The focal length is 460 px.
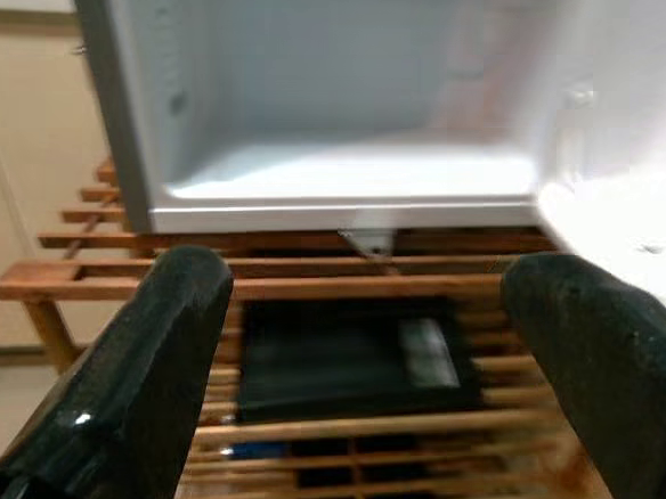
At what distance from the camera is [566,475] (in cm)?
65.0

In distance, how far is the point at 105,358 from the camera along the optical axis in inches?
2.45

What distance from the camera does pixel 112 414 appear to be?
0.056 meters

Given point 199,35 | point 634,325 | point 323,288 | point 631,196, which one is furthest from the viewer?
point 199,35

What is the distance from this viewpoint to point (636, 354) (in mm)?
65

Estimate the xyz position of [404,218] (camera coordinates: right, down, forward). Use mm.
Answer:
(62, -27, 399)

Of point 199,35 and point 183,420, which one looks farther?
point 199,35

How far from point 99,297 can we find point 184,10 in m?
0.256

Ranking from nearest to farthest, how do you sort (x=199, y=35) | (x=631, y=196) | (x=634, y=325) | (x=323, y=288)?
(x=634, y=325)
(x=631, y=196)
(x=323, y=288)
(x=199, y=35)

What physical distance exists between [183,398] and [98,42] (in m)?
0.316

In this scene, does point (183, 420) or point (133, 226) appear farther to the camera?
point (133, 226)

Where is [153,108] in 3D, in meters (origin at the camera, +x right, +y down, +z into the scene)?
(-0.134, -0.105, 0.342)

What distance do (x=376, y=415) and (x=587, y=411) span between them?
40.0cm

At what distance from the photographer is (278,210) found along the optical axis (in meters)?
0.386

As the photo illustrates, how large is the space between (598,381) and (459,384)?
15.97 inches

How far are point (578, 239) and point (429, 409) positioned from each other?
252 mm

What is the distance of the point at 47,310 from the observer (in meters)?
0.352

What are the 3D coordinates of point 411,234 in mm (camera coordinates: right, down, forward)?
(70, -14, 414)

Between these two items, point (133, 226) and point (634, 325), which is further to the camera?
point (133, 226)

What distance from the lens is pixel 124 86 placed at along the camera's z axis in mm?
325

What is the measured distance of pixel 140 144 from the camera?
34.8 centimetres

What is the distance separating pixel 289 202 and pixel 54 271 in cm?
18.7

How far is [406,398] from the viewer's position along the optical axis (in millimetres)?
449
